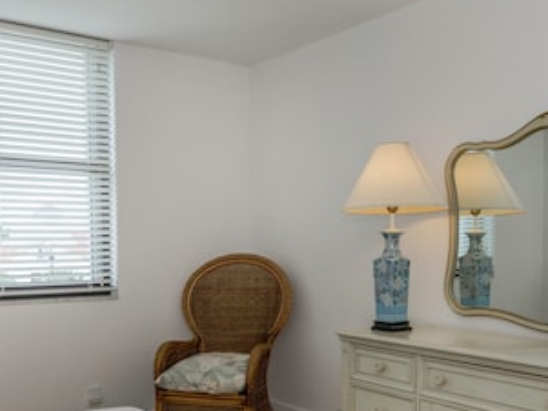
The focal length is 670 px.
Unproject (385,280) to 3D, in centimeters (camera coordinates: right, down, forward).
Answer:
(52, 36, 313)

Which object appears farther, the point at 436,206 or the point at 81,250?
the point at 81,250

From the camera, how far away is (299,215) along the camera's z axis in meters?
4.28

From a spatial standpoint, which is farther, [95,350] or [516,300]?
[95,350]

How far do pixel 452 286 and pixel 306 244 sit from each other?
3.93 ft

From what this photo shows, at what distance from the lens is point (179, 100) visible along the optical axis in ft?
14.6

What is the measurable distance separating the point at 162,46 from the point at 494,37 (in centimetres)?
206

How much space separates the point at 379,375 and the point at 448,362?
0.41 m

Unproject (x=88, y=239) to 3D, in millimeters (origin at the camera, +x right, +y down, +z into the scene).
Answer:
(-1122, 212, 4109)

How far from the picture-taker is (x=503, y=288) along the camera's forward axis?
9.82ft

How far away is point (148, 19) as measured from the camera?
380cm

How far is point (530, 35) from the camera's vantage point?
2975 mm

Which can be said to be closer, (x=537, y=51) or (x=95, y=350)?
(x=537, y=51)

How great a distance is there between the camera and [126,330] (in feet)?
13.5

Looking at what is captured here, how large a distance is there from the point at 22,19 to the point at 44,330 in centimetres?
172

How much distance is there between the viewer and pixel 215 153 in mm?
4594

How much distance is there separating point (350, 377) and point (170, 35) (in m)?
2.26

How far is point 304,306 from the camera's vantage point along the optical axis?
4194 mm

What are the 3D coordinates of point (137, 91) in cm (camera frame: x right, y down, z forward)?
(-84, -69, 429)

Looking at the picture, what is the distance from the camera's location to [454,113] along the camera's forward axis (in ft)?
10.9

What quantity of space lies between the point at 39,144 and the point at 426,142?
219 centimetres
